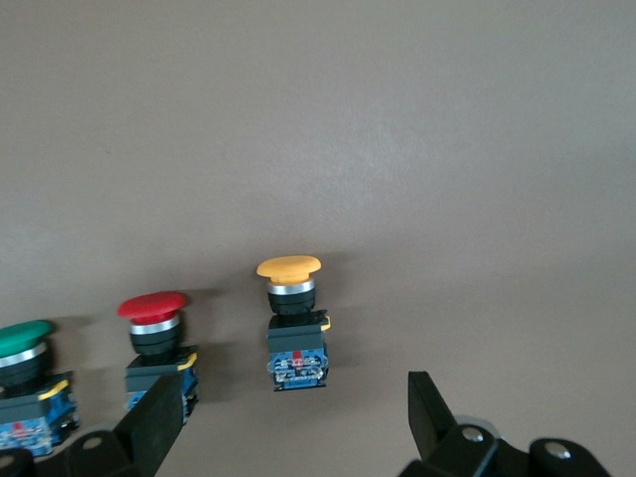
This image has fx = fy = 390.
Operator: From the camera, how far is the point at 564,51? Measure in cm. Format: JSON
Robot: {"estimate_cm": 25.3}
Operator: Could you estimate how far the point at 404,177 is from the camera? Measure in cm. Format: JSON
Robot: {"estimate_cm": 25.6}
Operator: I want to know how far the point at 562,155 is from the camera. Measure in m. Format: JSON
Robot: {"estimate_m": 0.258}
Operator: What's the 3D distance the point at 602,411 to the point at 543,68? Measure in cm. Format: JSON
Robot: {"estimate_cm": 24.3}
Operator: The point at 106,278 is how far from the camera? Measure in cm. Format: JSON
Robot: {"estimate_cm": 25.6}
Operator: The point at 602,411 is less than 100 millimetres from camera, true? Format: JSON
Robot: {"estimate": false}
